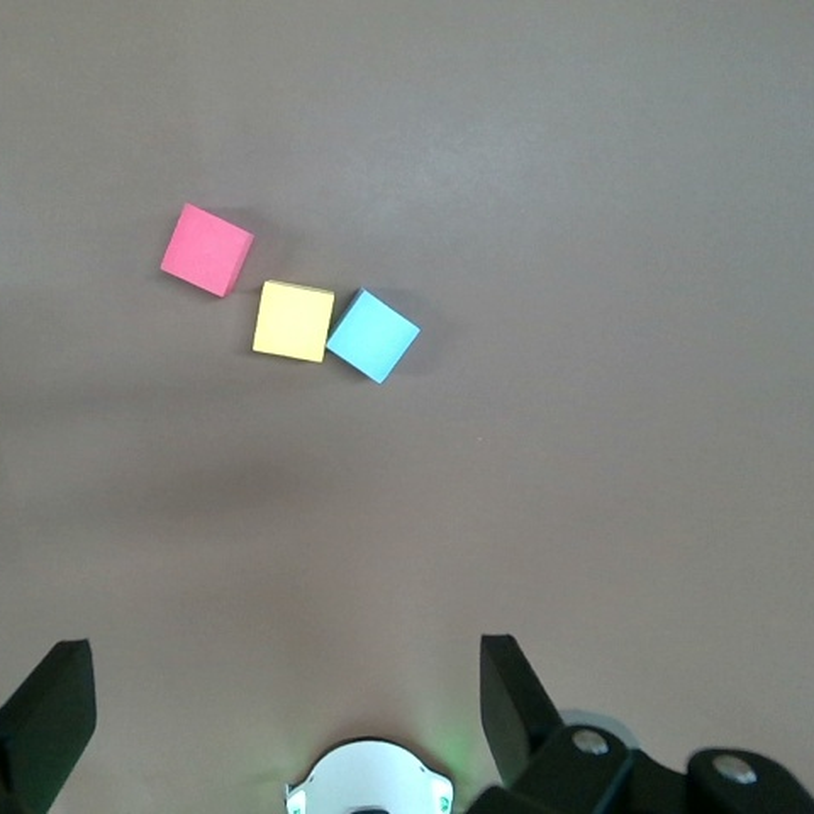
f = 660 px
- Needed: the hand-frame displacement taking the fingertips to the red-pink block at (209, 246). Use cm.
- 8.9 centimeters left, 15.1 centimeters up and 41.4 centimeters forward from the fingertips.
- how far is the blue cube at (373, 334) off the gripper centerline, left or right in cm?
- Just about 5.2 centimeters right.
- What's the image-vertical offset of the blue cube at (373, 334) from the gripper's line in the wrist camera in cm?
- Looks like 7.7 centimeters up.
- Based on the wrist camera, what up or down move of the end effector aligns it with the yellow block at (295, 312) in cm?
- Approximately 9.6 centimeters up.
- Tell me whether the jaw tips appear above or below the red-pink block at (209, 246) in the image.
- In the image, the jaw tips are below the red-pink block at (209, 246).
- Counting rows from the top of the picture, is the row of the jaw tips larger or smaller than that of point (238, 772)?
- The row number is smaller for the jaw tips.
